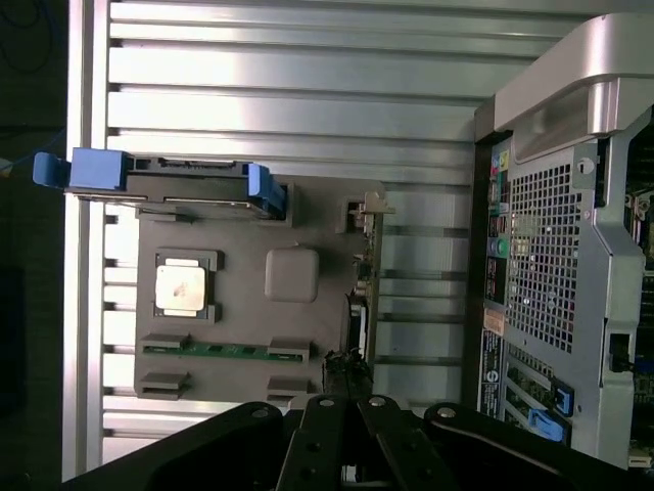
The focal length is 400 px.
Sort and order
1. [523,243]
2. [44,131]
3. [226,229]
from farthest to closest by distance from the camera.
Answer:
[44,131] → [226,229] → [523,243]

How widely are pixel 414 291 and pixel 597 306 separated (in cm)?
17.3

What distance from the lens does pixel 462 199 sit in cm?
36.6

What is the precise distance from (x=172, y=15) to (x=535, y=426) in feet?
1.438

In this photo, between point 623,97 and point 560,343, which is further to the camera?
point 560,343

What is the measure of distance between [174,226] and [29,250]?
1.210m

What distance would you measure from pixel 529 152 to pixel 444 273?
12.8 cm

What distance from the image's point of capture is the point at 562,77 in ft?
0.725

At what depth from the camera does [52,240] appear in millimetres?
1258

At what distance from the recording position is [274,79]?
0.363 meters

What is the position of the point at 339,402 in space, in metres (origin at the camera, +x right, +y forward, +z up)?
(0.004, 0.109, -0.041)

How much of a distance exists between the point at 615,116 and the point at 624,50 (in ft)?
0.103

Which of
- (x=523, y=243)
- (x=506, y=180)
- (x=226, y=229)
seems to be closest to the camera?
(x=523, y=243)

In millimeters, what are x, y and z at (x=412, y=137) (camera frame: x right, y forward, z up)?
(78, 364, 102)

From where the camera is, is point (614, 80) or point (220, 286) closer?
point (614, 80)

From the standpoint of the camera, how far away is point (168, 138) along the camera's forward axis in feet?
1.199

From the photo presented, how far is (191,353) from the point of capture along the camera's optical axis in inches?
13.33

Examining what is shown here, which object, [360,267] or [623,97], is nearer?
[623,97]

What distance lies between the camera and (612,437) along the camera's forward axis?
0.663ft

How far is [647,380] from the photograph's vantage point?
0.353 metres

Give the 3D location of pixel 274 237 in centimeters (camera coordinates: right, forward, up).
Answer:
(-4.6, 36.0, 1.1)

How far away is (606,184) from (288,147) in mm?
245

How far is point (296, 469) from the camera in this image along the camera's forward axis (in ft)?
0.245
